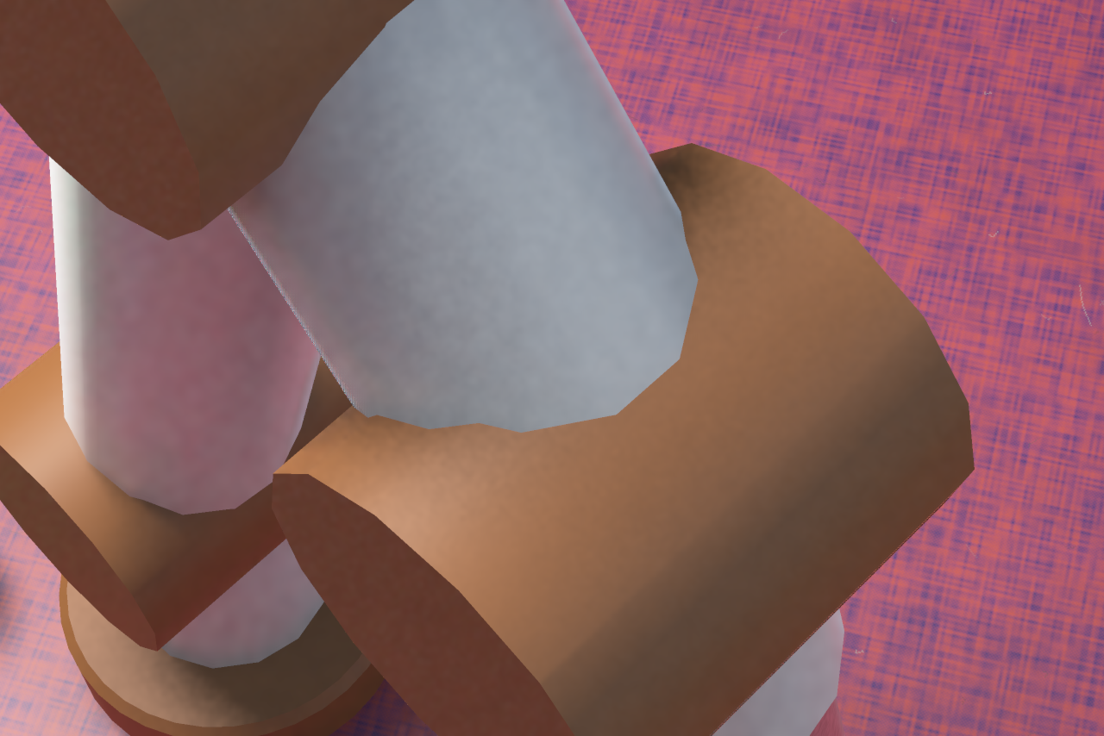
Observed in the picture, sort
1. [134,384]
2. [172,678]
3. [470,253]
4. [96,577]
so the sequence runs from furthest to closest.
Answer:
1. [172,678]
2. [96,577]
3. [134,384]
4. [470,253]

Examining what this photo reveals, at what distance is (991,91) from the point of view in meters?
1.08

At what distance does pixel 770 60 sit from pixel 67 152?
2.190 ft

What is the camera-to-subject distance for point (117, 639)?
0.91 m

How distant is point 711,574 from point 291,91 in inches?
5.07

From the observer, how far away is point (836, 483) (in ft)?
1.55

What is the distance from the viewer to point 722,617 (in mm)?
463

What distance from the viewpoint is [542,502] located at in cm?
45.0

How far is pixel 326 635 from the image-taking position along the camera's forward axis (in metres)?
0.91

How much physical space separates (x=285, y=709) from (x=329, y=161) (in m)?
0.49

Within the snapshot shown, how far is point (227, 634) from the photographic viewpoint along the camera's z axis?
879 mm

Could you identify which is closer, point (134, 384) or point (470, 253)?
point (470, 253)

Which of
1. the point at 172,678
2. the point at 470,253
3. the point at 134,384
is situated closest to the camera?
the point at 470,253

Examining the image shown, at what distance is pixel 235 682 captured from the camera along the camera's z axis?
35.44 inches

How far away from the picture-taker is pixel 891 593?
3.116 ft

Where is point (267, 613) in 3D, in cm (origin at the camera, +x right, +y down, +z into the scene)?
(-10.9, 9.4, 87.7)

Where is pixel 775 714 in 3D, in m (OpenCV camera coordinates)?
(0.051, 0.079, 0.521)

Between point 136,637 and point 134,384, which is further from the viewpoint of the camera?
point 136,637

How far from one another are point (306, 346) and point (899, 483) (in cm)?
22.4

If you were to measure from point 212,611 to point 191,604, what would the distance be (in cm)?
6.9

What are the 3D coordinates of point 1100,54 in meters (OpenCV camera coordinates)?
(0.261, -0.149, 1.089)

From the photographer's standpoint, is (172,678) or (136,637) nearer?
(136,637)

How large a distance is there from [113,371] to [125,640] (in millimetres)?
283
